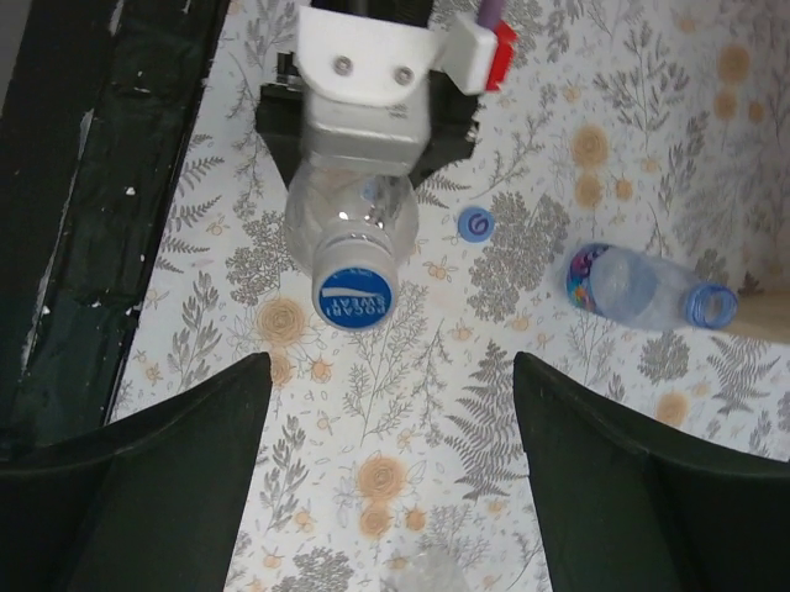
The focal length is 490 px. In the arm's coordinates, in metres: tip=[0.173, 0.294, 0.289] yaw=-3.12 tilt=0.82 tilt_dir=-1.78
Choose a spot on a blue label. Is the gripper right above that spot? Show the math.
Blue label: pixel (354, 299)
Where the gripper would land: (319, 299)
Offset right in the picture ≈ -0.008 m, ignoring height (the point only appears right of the landing spot because of the viewpoint)
Offset up in the picture ≈ 0.018 m
Picture right, in the arm's axes = (cos(yaw), sin(yaw)) = (cos(-3.12), sin(-3.12)) = (-1.000, -0.022)
Picture up, in the arm's axes = (-sin(yaw), cos(yaw)) = (0.022, -1.000)
Move = offset right · picture right + offset up · picture up = -0.008 · (-1.000, -0.022) + 0.018 · (0.022, -1.000) = (0.008, -0.018) m
Goal = tip + move = (0.173, 0.294) + (0.008, -0.018) = (0.181, 0.276) m
Distance to move = √(0.008² + (-0.018)²) = 0.01970 m
Lined up (within 0.02 m)? 0.01970 < 0.02, so yes
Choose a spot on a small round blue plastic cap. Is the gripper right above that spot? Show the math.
Small round blue plastic cap: pixel (475, 221)
Where the gripper would land: (319, 299)
Offset right in the picture ≈ 0.137 m
Offset up in the picture ≈ 0.068 m
Picture right, in the arm's axes = (cos(yaw), sin(yaw)) = (cos(-3.12), sin(-3.12)) = (-1.000, -0.022)
Picture up, in the arm's axes = (-sin(yaw), cos(yaw)) = (0.022, -1.000)
Move = offset right · picture right + offset up · picture up = 0.137 · (-1.000, -0.022) + 0.068 · (0.022, -1.000) = (-0.136, -0.071) m
Goal = tip + move = (0.173, 0.294) + (-0.136, -0.071) = (0.037, 0.223) m
Distance to move = √((-0.136)² + (-0.071)²) = 0.153 m
Lined up (within 0.02 m)? 0.153 ≥ 0.02, so no
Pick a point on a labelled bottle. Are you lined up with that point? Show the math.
Labelled bottle: pixel (640, 290)
Where the gripper would land: (319, 299)
Offset right in the picture ≈ 0.225 m
Offset up in the picture ≈ 0.010 m
Picture right, in the arm's axes = (cos(yaw), sin(yaw)) = (cos(-3.12), sin(-3.12)) = (-1.000, -0.022)
Picture up, in the arm's axes = (-sin(yaw), cos(yaw)) = (0.022, -1.000)
Move = offset right · picture right + offset up · picture up = 0.225 · (-1.000, -0.022) + 0.010 · (0.022, -1.000) = (-0.225, -0.015) m
Goal = tip + move = (0.173, 0.294) + (-0.225, -0.015) = (-0.052, 0.279) m
Distance to move = √((-0.225)² + (-0.015)²) = 0.225 m
Lined up (within 0.02 m)? 0.225 ≥ 0.02, so no
